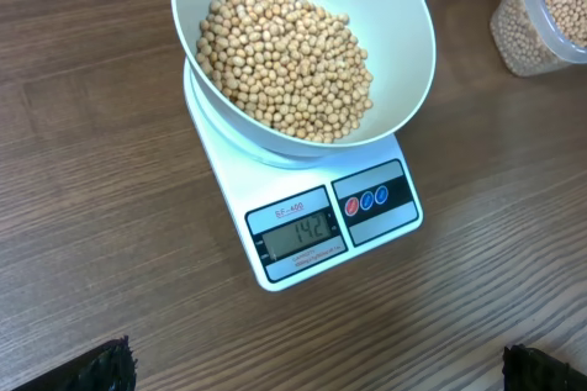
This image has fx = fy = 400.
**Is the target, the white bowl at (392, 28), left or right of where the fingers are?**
right

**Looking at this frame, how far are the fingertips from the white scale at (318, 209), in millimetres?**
218 mm

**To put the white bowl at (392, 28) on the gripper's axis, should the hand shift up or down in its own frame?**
up

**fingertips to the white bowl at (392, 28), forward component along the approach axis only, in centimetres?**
25.9 cm

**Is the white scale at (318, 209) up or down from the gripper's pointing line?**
down

